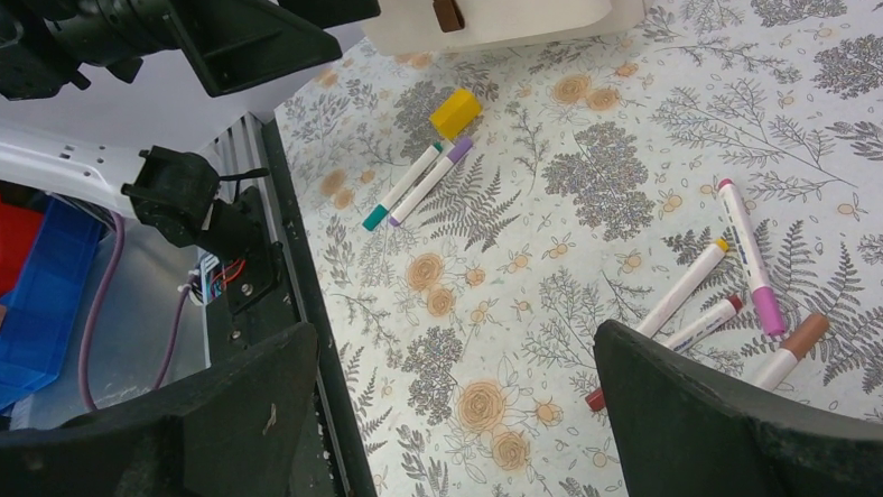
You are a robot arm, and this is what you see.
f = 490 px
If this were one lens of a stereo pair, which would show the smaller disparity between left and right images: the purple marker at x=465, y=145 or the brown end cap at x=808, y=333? the purple marker
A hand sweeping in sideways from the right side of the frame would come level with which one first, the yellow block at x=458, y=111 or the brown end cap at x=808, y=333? the brown end cap
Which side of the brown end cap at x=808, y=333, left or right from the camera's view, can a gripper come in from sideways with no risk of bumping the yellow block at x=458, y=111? right
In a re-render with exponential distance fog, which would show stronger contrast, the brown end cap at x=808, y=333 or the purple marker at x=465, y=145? the brown end cap
